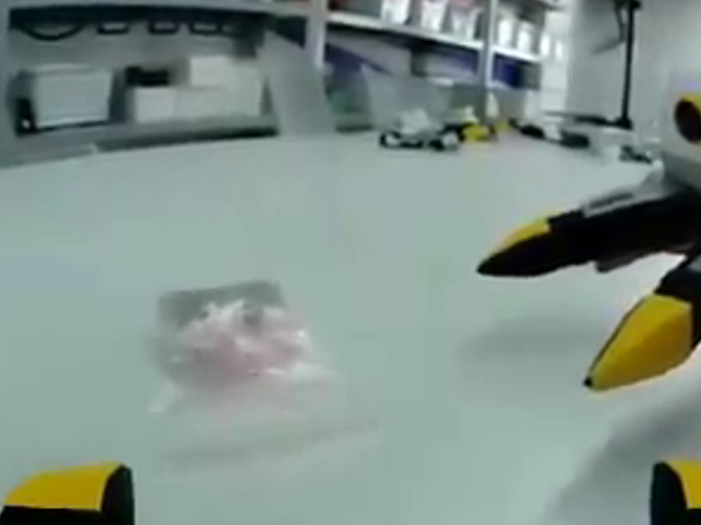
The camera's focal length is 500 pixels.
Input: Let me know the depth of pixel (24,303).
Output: Estimated at 30.9 centimeters.
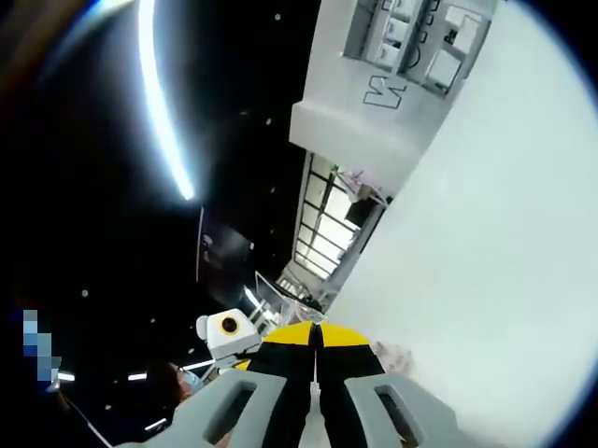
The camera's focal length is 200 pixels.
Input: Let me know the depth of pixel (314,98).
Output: Estimated at 234.9 centimeters.
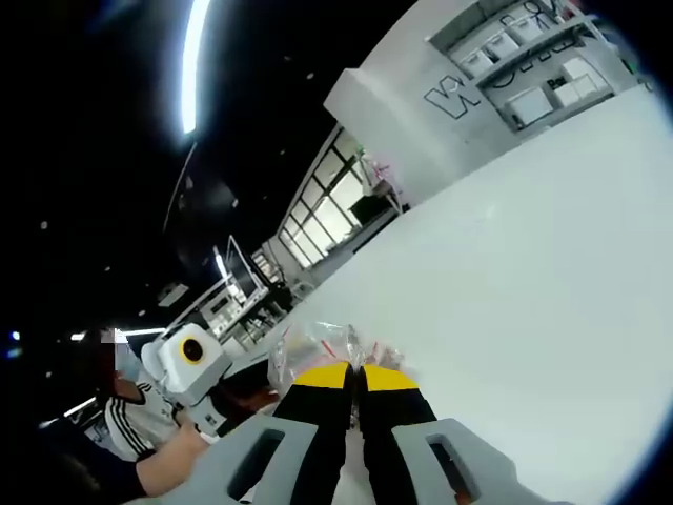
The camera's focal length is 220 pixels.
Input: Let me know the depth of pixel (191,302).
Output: Estimated at 462.8 centimeters.
